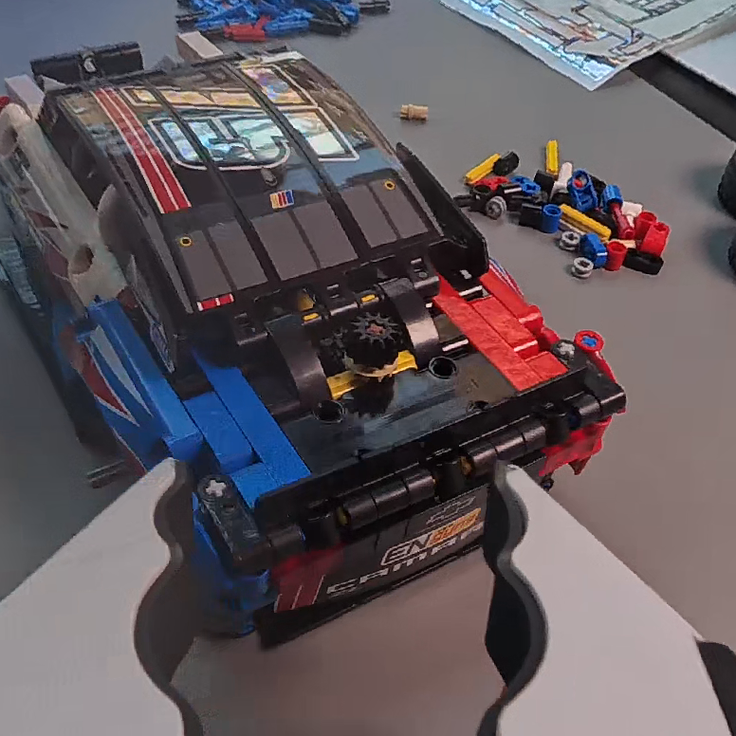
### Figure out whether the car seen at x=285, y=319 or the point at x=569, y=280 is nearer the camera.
The car seen at x=285, y=319, I think.

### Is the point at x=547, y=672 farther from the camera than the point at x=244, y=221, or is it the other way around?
The point at x=244, y=221 is further.

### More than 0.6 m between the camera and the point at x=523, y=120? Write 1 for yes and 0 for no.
0

